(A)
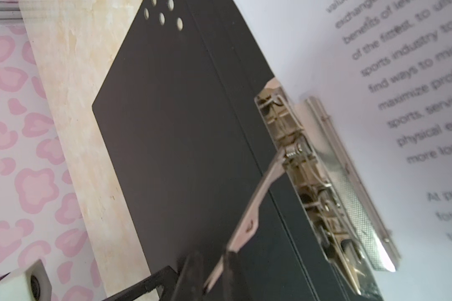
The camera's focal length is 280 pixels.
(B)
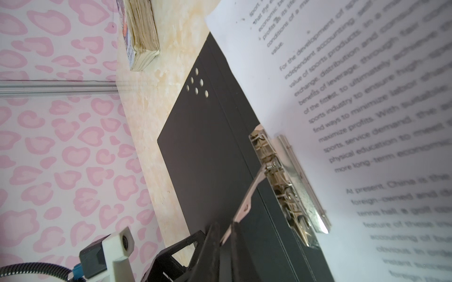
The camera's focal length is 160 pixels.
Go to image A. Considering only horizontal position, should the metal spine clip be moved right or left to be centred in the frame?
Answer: Left.
